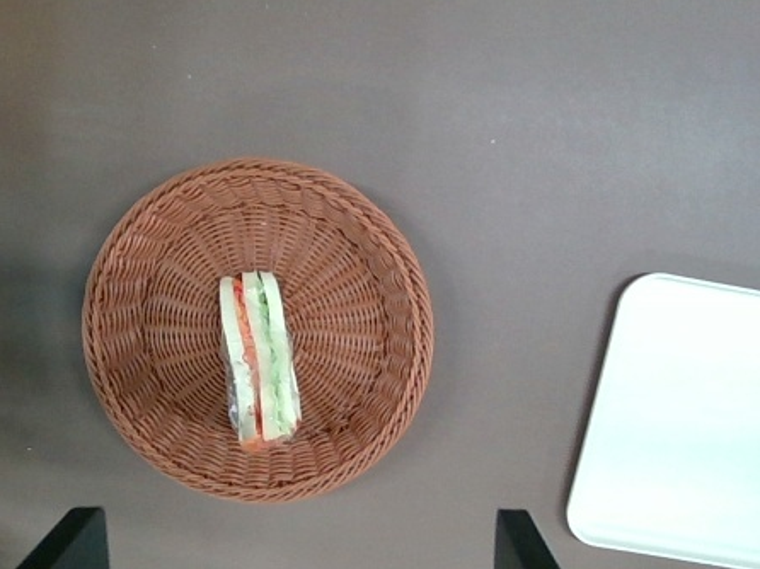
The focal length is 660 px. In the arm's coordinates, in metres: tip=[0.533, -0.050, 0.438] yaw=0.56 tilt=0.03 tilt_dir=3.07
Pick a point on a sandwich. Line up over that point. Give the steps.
Sandwich: at (258, 358)
Going straight down, the gripper lands at: (351, 295)
Gap right in the image ≈ -0.072 m
Gap up in the image ≈ -0.039 m
Image right, in the arm's axes = (cos(yaw), sin(yaw)) = (cos(0.56), sin(0.56)) = (0.847, 0.531)
Image up, in the arm's axes = (-sin(yaw), cos(yaw)) = (-0.531, 0.847)
Move = gap right · image right + gap up · image up = -0.072 · (0.847, 0.531) + (-0.039) · (-0.531, 0.847) = (-0.040, -0.071) m
Target = tip + move = (0.533, -0.050) + (-0.040, -0.071) = (0.493, -0.121) m
Distance to move = √((-0.040)² + (-0.071)²) = 0.081 m
Already lined up (within 0.02 m)? 0.081 ≥ 0.02, so no
